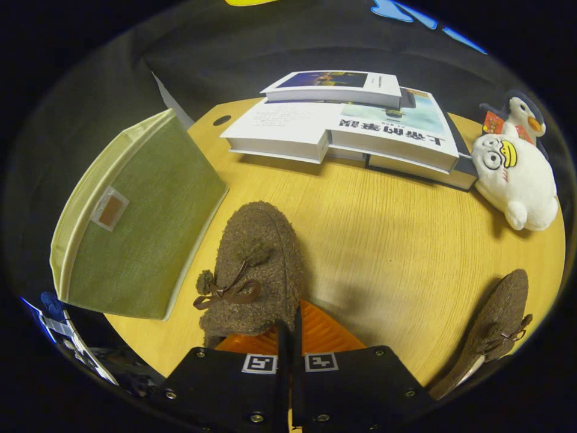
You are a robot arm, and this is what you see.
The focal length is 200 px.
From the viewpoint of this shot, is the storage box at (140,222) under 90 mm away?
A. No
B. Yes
A.

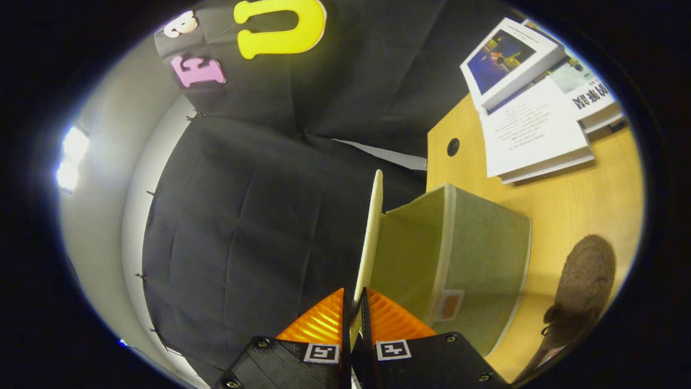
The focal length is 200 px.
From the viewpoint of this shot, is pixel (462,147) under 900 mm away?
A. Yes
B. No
A.

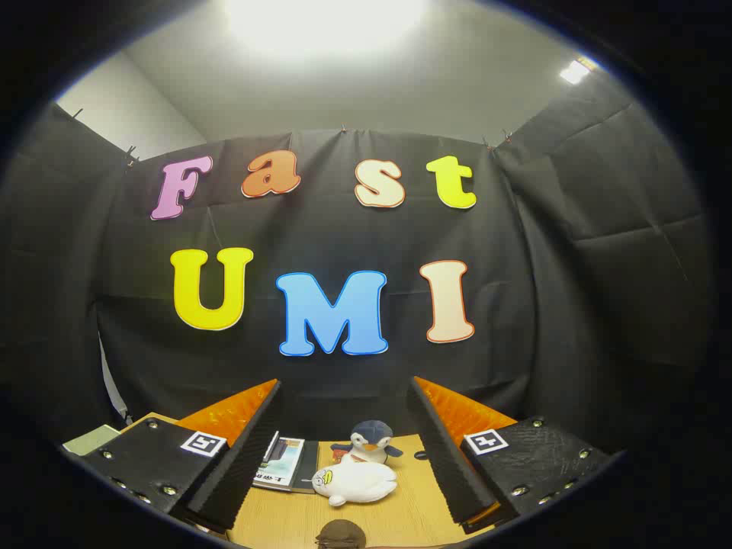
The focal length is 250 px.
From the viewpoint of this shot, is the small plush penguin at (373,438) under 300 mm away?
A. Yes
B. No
B.

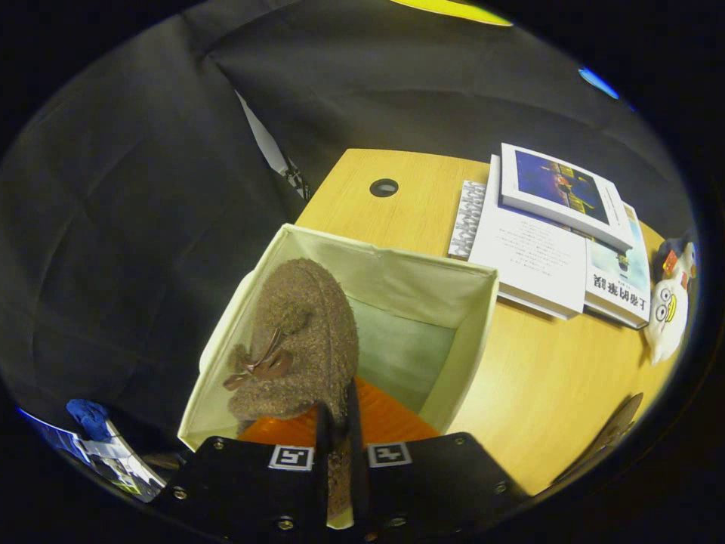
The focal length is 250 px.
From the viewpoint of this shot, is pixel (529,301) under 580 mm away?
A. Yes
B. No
A.

